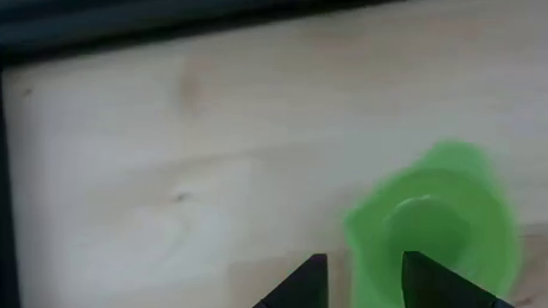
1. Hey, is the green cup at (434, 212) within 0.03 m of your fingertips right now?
no
